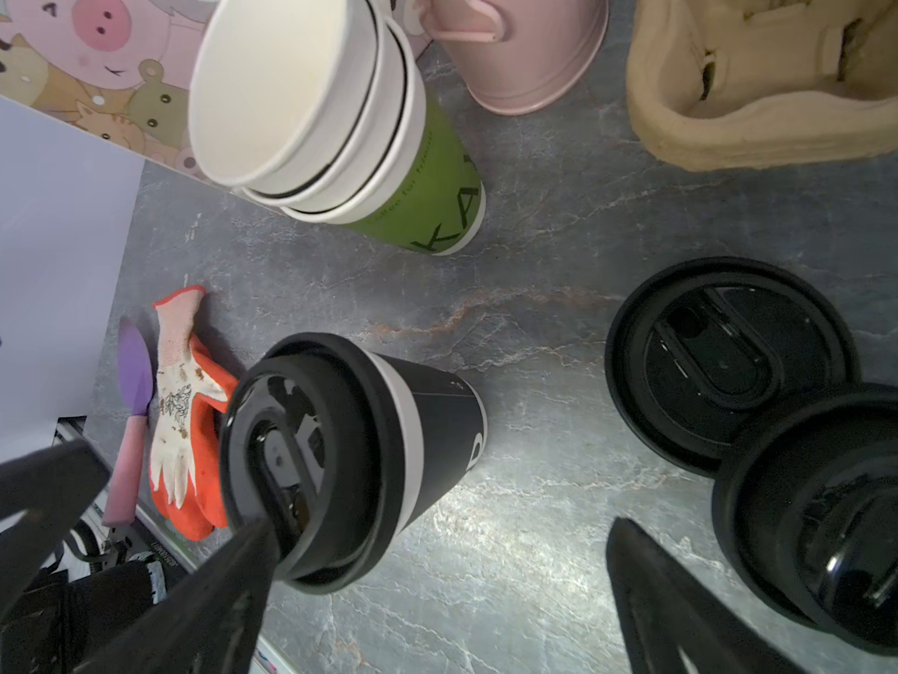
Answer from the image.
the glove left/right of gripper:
Left
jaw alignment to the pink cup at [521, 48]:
Right 0.041 meters / up 0.120 meters
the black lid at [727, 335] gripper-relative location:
Right 0.118 meters / up 0.016 meters / forward 0.076 meters
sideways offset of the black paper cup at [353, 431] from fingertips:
Left 0.027 meters
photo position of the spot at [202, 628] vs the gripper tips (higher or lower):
Lower
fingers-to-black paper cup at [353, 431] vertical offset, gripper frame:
Up 0.008 meters
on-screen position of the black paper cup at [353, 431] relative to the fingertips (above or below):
Above
